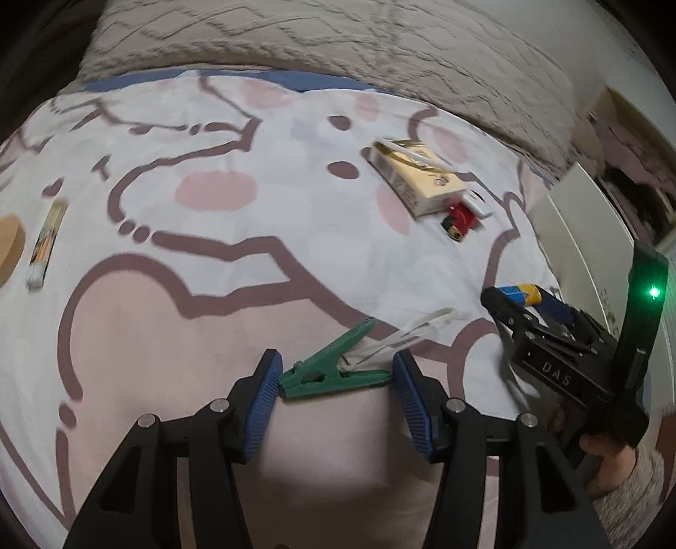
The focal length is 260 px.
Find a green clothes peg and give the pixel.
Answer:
(328, 368)

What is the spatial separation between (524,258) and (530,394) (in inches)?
5.60

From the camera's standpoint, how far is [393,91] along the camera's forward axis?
37.3 centimetres

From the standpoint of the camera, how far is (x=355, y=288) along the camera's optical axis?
141 millimetres

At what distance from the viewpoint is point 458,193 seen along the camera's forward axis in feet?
0.61

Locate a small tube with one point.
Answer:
[44,245]

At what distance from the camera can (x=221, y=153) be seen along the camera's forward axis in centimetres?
17.2

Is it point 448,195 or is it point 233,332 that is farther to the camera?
point 448,195

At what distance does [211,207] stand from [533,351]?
212 mm

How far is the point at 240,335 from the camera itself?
0.12m

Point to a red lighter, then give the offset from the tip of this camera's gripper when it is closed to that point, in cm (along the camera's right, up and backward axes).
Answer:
(459,220), offset (10.4, 9.3, -6.5)

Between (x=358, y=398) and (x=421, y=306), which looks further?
(x=421, y=306)

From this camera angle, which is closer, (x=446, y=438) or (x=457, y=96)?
(x=446, y=438)

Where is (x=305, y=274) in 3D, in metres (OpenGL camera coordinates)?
(-0.016, 0.008, -0.139)

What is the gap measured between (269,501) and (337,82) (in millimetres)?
403

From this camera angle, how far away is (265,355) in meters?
0.10

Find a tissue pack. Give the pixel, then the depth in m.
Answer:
(416,180), 0.178 m

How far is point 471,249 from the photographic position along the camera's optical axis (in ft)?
0.62

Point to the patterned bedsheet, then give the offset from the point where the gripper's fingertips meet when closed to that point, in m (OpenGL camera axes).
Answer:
(254, 254), offset (-0.045, 0.055, -0.008)

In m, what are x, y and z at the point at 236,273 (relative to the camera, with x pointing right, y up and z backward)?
(-0.052, 0.009, -0.131)

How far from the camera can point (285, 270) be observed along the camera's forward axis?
0.14 m

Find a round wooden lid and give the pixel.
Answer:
(9, 249)

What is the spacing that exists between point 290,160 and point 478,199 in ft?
0.55
